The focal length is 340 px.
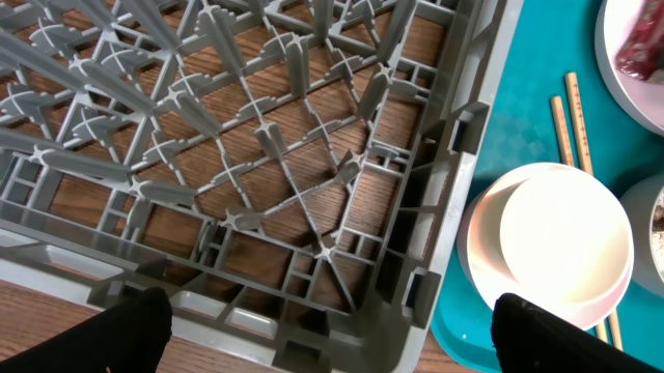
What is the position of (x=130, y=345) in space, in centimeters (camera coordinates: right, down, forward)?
(-4.7, 3.7, 7.7)

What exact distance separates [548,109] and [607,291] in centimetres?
16.3

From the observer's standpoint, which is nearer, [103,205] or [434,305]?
[434,305]

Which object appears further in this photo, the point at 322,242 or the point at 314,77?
the point at 314,77

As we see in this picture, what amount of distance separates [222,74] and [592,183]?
0.258m

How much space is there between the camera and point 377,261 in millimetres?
259

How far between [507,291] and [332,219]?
133mm

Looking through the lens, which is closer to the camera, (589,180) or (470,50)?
(589,180)

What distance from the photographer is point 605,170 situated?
0.939ft

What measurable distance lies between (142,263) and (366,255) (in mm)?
157

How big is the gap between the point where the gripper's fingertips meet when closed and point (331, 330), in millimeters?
129

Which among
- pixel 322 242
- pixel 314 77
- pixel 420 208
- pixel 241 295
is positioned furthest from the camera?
pixel 314 77

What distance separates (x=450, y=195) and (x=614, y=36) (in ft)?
0.821

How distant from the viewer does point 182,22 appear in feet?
0.852

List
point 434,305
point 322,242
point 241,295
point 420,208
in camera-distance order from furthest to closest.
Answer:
point 322,242
point 241,295
point 420,208
point 434,305

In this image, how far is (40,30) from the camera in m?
0.235

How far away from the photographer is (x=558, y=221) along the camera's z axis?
19.1cm

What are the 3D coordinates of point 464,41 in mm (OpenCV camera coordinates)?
(91, -101, 232)

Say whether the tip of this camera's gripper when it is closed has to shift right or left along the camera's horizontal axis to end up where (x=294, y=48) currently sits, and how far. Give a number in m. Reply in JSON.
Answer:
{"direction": "left", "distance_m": 0.020}

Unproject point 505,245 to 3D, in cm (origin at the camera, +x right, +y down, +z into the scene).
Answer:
(9.7, 3.2, 18.8)

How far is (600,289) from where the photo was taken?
0.188 metres

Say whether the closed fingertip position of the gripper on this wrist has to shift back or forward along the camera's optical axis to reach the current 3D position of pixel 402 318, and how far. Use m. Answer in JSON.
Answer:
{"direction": "forward", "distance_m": 0.088}

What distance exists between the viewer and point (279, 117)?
10.77 inches

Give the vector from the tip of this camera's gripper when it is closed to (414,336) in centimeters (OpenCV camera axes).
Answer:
(4.2, 4.2, 7.4)

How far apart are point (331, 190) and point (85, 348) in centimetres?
21.2

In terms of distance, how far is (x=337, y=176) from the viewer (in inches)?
9.58

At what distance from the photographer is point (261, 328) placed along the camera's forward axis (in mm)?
189
